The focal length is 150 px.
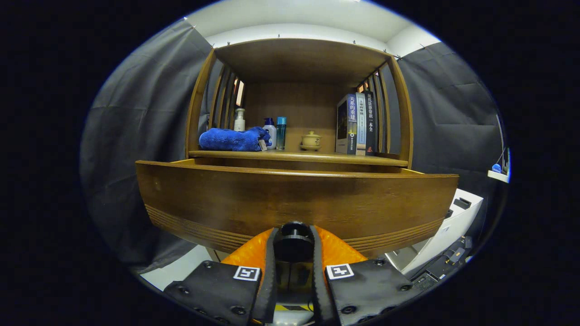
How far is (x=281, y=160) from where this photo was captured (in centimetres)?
31.3

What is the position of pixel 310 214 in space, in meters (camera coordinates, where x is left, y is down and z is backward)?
(-0.018, 0.058, -0.157)

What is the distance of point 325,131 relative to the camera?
2.223 feet

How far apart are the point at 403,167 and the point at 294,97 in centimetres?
59.6

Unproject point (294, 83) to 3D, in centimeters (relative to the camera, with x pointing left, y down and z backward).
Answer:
(-0.3, -49.6, -63.8)

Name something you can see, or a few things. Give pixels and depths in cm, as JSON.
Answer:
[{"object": "tabletop", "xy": [299, 157], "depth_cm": 30.7}, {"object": "brown wooden cabinet", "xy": [299, 59], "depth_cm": 40.5}, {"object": "small lidded cream pot", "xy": [311, 140], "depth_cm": 59.3}, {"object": "slim teal bottle", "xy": [281, 132], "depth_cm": 60.0}, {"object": "white pump bottle", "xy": [239, 120], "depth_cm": 57.5}, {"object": "folded blue towel", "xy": [233, 139], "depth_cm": 34.5}]

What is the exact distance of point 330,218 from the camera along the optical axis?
157mm

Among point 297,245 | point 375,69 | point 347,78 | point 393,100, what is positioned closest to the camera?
point 297,245

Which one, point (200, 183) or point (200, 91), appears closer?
point (200, 183)

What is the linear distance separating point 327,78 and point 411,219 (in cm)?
70.9

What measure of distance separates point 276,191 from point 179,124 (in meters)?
1.104

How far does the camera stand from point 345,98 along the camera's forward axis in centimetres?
49.0

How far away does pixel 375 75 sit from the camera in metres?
0.402

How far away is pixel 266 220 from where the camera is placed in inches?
6.25

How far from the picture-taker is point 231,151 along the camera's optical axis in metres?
0.350

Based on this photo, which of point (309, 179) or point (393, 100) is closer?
point (309, 179)

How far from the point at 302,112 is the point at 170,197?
2.162 ft

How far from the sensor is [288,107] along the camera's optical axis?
0.663 meters
